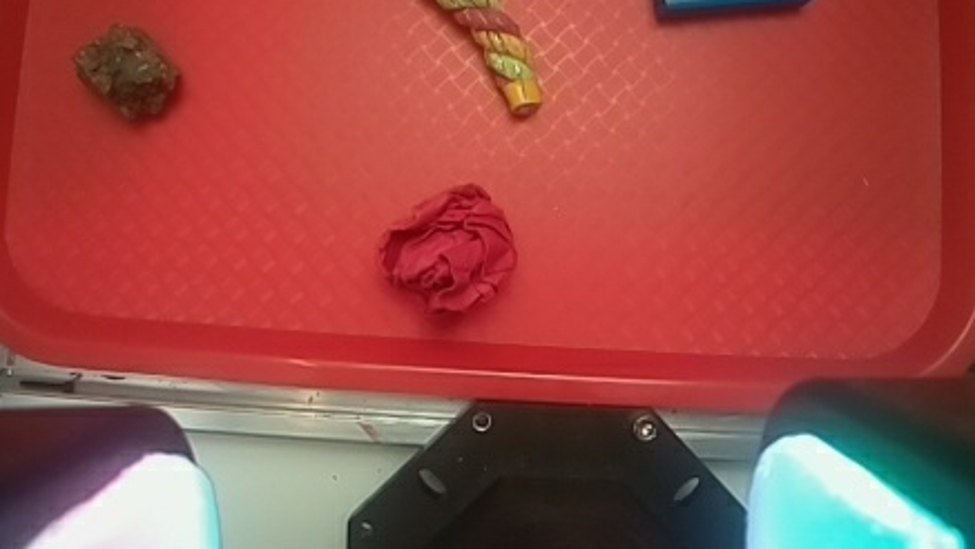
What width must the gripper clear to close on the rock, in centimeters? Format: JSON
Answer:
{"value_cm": 3.8}
